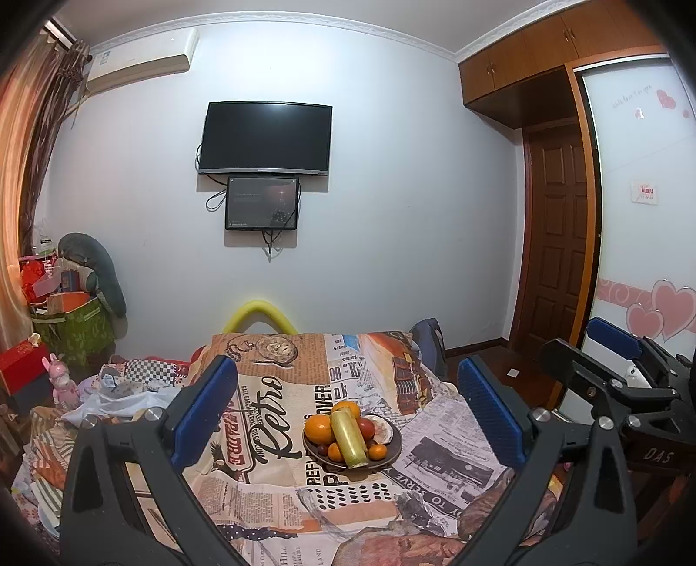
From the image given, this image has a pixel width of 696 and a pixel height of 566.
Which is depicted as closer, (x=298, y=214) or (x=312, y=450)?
(x=312, y=450)

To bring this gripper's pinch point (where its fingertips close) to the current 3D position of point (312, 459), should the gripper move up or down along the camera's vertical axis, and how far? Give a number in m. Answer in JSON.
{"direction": "down", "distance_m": 0.293}

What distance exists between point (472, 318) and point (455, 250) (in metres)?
0.623

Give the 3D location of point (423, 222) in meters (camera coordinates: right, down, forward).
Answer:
(0.498, -0.389, 1.719)

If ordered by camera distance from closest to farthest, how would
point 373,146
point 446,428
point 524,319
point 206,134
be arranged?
1. point 446,428
2. point 206,134
3. point 373,146
4. point 524,319

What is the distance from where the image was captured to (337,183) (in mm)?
1504

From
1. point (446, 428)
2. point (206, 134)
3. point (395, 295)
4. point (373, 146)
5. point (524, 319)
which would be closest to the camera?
point (446, 428)

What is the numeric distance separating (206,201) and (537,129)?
2588 mm

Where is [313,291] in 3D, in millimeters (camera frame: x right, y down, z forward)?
(-210, 63, 1581)

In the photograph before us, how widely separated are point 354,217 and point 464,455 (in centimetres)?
138.2

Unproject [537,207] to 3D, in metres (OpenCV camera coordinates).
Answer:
(1.595, -0.623, 1.788)

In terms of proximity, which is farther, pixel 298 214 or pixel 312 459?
pixel 298 214

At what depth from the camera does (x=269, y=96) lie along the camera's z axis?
127.2 centimetres

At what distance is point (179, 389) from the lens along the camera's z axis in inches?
29.22

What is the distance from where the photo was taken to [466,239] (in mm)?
1860

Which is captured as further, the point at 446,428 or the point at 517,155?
the point at 517,155

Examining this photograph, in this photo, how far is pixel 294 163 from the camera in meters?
1.344

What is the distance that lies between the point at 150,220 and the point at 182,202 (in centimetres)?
22.8

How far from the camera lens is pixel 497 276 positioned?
2.040m

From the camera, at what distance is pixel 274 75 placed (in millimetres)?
1244

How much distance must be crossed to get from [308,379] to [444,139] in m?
1.806

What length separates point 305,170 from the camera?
4.497 feet

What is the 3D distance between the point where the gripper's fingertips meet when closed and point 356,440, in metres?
0.355

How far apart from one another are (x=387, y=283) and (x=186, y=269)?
124.2cm

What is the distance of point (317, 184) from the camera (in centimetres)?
147.1

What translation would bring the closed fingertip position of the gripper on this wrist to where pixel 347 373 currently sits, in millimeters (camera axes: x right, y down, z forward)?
(-2, 223, 582)

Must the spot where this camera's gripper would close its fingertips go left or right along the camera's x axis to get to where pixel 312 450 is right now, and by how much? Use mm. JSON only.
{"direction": "left", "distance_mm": 65}
